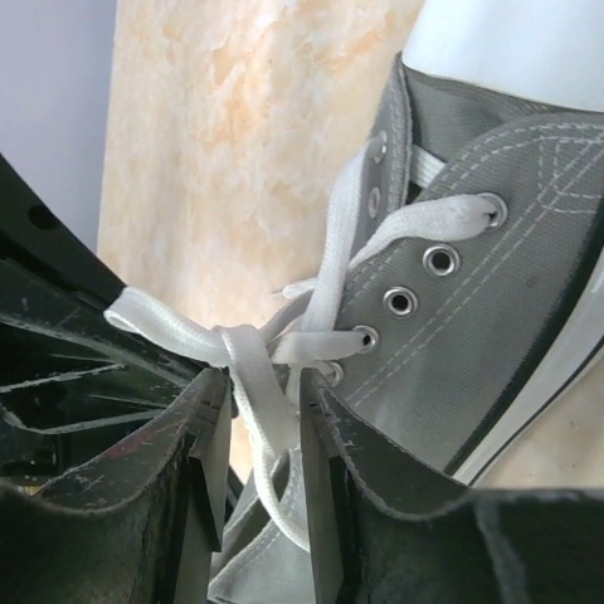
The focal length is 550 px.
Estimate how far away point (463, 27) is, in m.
0.132
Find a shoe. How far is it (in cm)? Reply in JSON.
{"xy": [517, 195], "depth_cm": 12.5}
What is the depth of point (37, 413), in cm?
18.7
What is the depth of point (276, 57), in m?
0.299
